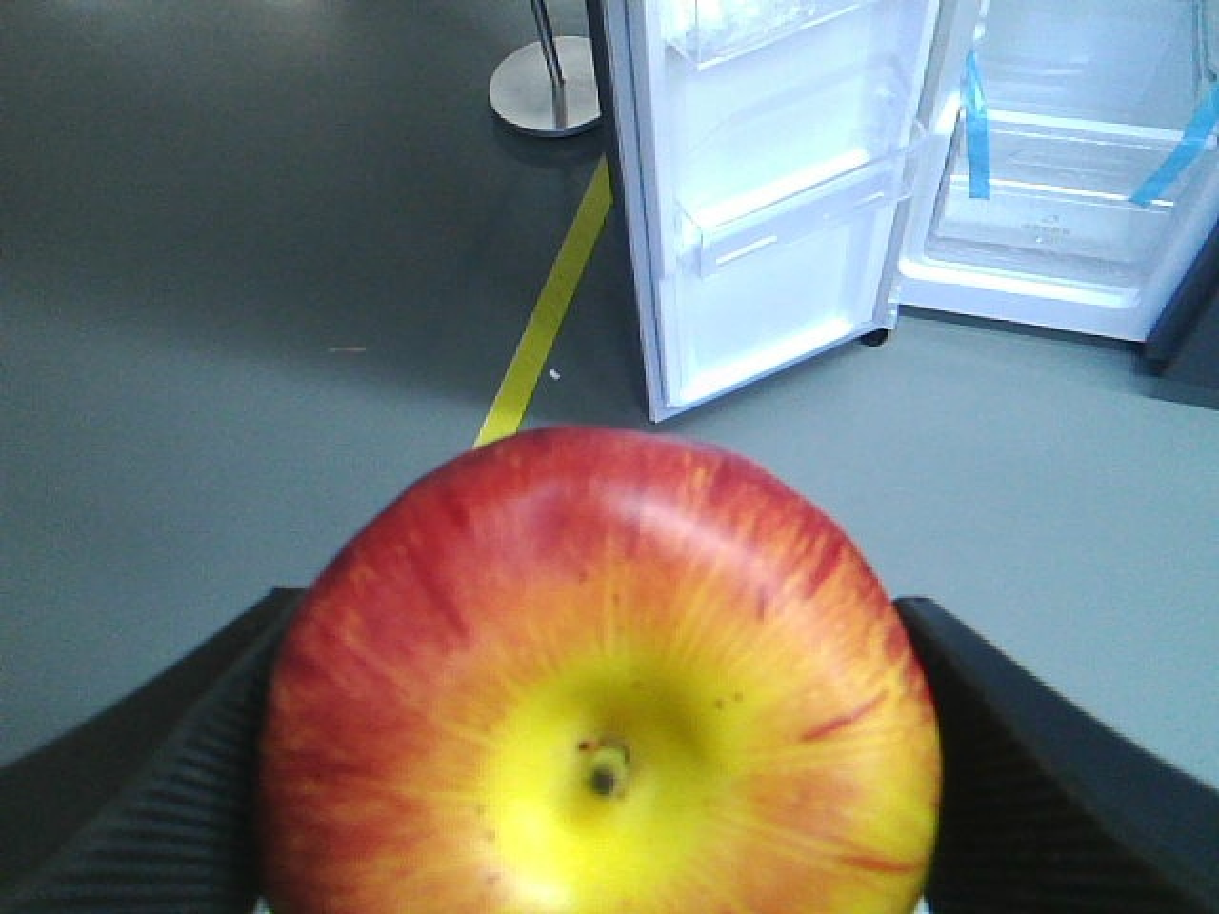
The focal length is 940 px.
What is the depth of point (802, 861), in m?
0.088
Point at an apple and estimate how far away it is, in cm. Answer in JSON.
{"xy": [602, 676], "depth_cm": 9.3}
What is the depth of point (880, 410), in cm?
136.2
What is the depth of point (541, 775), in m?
0.091
